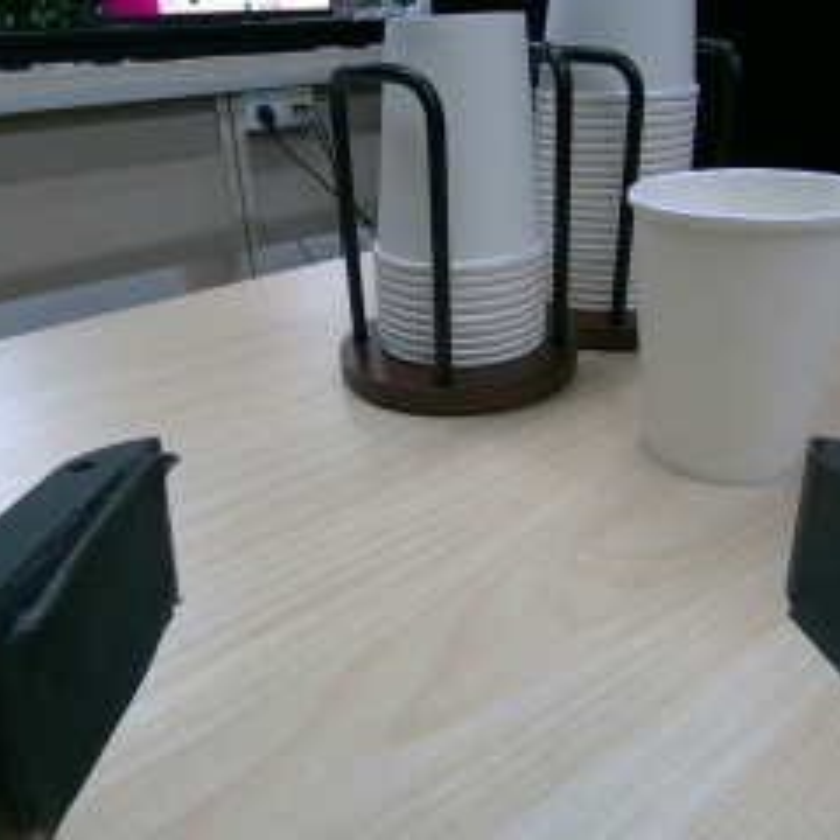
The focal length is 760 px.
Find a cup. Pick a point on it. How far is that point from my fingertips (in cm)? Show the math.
Where the fingertips would meet: at (488, 471), depth ≈ 11.4 cm
Cup: at (754, 323), depth ≈ 22.4 cm
Forward = object depth - fingertip depth = 22.4 - 11.4 = 11.0 cm
Right of the fingertips ≈ 8.8 cm
Down from the fingertips ≈ -3.6 cm
Straight-line distance = √(forward² + right² + down²) = √(11.0² + 8.8² + (-3.6)²) = 14.5 cm
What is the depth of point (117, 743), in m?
0.169
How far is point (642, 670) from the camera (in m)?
0.183
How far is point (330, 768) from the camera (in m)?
0.162
